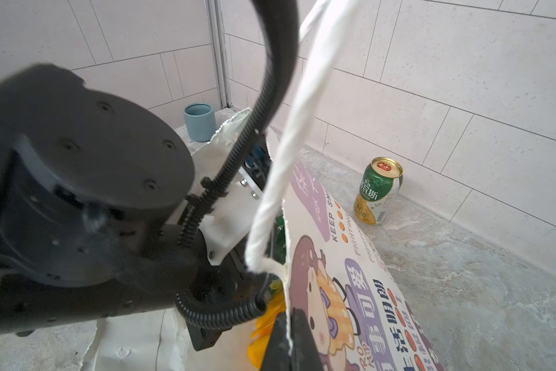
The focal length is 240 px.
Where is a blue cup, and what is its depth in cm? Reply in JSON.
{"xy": [198, 114], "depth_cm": 65.3}
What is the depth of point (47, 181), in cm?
7.9
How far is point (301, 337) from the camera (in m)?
0.077
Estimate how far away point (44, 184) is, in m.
0.080
